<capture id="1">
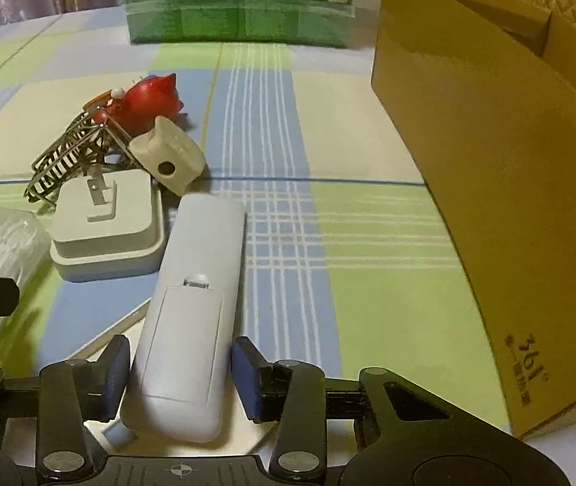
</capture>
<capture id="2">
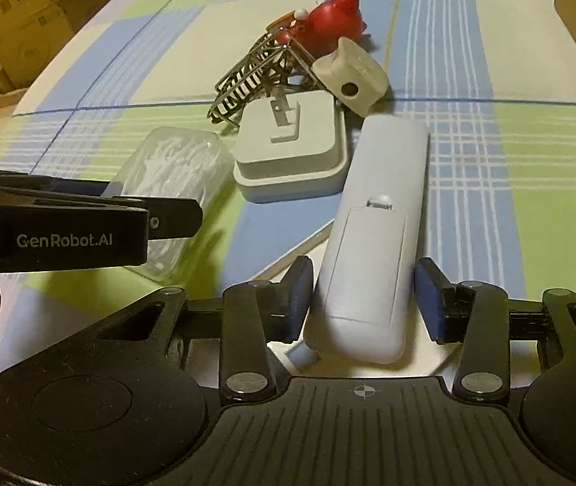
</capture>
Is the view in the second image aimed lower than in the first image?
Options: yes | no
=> yes
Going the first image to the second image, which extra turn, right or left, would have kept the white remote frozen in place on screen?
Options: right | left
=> right
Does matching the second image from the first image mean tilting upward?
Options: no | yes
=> no
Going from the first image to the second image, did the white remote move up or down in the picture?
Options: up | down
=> up
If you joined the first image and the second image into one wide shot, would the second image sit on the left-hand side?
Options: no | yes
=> yes
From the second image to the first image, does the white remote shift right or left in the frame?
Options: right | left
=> left
